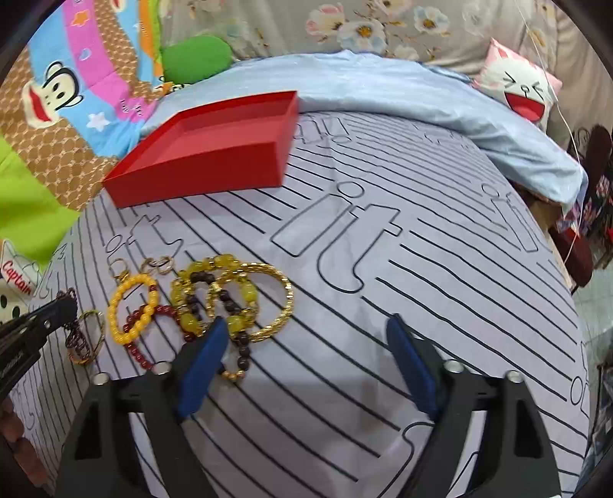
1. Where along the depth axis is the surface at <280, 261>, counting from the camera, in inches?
about 6.8 inches
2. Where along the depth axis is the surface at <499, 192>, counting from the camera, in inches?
about 8.4 inches
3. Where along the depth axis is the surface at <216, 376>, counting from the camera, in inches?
about 4.9 inches
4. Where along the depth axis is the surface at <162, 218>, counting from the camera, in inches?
about 8.6 inches
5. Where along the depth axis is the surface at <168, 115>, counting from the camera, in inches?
about 15.4 inches
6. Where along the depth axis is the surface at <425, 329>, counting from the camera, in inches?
about 5.2 inches
